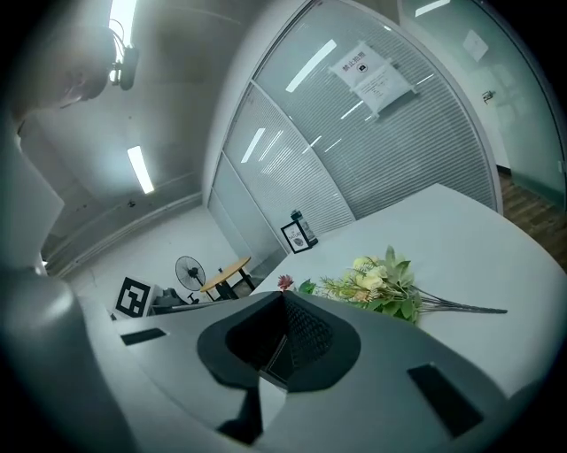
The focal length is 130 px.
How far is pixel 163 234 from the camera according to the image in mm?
2844

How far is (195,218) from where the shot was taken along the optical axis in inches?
131.92

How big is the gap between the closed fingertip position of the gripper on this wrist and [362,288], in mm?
204

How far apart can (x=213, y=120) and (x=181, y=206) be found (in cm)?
270.5

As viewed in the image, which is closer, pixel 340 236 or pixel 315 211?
pixel 340 236

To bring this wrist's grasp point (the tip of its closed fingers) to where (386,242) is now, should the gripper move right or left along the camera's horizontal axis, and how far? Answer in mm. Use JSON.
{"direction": "right", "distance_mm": 356}

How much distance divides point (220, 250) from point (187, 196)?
5.609ft

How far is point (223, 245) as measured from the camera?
137.63 inches

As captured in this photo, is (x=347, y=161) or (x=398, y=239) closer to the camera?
(x=398, y=239)

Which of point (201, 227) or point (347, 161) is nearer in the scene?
point (347, 161)

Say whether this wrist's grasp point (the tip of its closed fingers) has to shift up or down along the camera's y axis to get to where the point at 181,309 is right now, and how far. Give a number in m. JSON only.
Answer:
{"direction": "down", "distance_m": 0.075}

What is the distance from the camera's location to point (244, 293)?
265.0 centimetres

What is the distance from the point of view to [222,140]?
164.0 centimetres

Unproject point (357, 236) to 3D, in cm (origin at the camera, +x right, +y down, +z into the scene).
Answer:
(34.1, 5.1, 57.4)

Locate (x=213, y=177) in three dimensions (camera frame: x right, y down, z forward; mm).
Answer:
(-1392, -952, 2366)

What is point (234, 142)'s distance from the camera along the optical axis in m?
1.565

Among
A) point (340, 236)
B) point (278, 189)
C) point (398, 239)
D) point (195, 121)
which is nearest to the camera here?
point (398, 239)

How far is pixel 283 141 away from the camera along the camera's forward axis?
111.7cm

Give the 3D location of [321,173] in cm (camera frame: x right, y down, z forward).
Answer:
(30.7, -43.0, 104.4)

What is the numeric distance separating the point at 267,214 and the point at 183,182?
292.1cm

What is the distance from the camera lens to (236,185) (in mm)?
1958

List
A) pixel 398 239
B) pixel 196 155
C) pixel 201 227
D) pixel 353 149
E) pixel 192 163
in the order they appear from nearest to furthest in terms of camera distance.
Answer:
pixel 398 239, pixel 353 149, pixel 196 155, pixel 192 163, pixel 201 227

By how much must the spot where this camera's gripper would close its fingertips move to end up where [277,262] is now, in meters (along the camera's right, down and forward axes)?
(-0.097, 0.558, 2.069)

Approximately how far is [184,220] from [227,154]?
2535 mm

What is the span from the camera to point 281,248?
1.918 metres

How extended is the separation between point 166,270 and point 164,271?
5.4 centimetres

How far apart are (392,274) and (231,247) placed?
3767 millimetres
